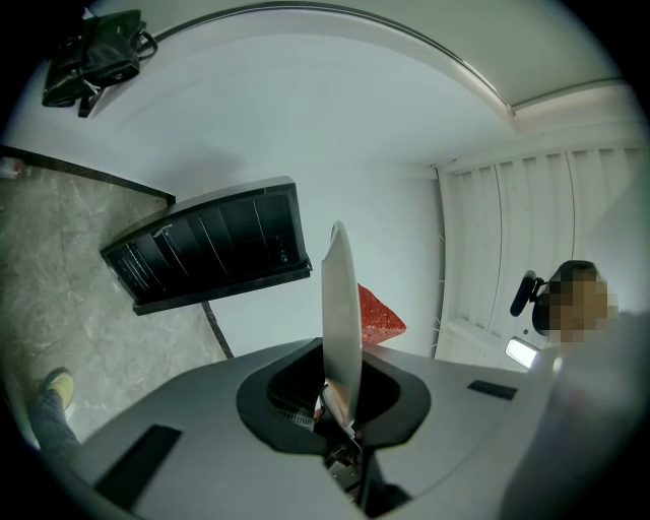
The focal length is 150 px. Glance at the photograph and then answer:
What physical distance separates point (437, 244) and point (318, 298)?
150.8 cm

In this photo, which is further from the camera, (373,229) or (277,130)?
(373,229)

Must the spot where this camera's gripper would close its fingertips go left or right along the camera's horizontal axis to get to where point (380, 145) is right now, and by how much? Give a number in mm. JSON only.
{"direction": "right", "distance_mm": 368}

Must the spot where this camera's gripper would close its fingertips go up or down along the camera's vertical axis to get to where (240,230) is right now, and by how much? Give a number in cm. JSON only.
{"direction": "up", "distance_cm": 20.9}

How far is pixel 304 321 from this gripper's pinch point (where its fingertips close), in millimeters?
1418

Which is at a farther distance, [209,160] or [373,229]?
[373,229]

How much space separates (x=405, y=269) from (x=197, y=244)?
1801 mm

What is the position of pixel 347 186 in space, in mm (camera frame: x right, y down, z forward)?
(167, -637, 1255)

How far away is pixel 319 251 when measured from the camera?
1317 mm

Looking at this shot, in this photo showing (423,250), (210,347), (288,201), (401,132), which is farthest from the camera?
(423,250)

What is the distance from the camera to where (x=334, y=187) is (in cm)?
123.0

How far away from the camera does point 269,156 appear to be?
851 millimetres

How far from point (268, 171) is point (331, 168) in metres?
0.515

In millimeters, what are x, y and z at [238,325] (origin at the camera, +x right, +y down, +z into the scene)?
(-858, 630, 1265)

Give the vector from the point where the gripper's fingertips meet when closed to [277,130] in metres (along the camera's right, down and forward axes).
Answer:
(-0.266, -0.708, 0.511)

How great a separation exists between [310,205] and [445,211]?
4.893ft

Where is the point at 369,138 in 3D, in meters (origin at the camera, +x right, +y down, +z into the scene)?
(0.264, -0.789, 0.831)

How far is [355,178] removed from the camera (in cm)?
125.4

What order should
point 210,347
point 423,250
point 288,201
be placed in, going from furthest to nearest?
point 423,250 > point 210,347 > point 288,201

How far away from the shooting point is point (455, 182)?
132.8 centimetres

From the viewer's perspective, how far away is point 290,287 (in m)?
1.311

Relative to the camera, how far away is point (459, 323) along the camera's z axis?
1.513 meters

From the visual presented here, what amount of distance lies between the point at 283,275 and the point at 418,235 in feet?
4.912

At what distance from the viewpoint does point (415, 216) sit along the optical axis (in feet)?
4.830

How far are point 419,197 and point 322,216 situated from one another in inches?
43.13

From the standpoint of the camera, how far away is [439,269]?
66.38 inches

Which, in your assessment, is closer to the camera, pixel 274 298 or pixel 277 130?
pixel 277 130
